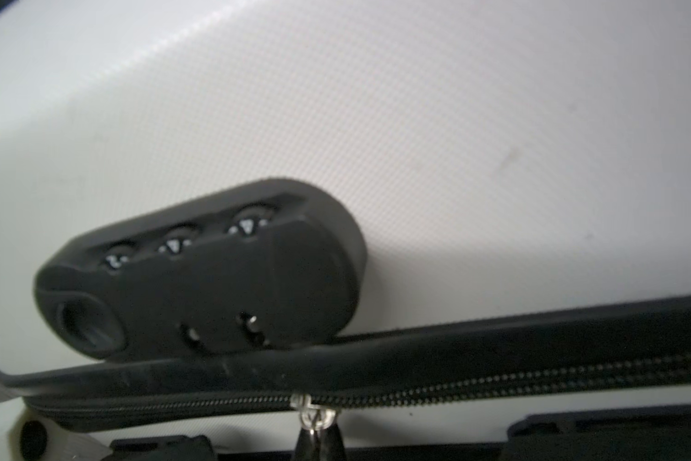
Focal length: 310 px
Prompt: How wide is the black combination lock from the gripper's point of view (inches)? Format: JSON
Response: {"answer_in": 1.4}

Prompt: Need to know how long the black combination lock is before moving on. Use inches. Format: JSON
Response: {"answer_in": 2.8}

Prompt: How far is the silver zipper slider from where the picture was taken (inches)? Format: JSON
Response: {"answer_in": 3.4}

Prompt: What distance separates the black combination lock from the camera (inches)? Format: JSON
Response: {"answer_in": 2.3}

